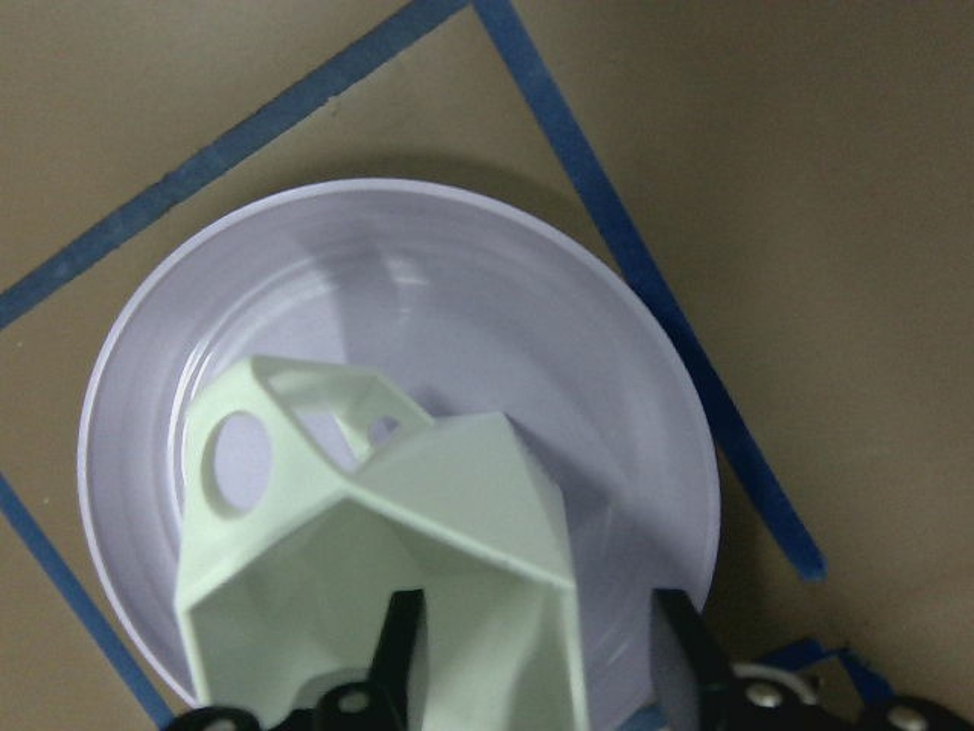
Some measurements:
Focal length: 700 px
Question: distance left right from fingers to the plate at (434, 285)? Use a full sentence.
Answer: The left/right gap between the gripper fingers and the plate measures 30 millimetres to the left.

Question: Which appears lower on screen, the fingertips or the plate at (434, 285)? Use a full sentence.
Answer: In the frame, the fingertips appear lower than the plate at (434, 285).

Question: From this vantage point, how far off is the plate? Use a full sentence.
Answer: From the viewpoint of this photo, the plate is 218 millimetres away.

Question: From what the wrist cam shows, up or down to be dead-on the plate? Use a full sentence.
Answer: Pointing the TCP at the plate means moving it in the image up.

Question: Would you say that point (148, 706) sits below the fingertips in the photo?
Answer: Yes.

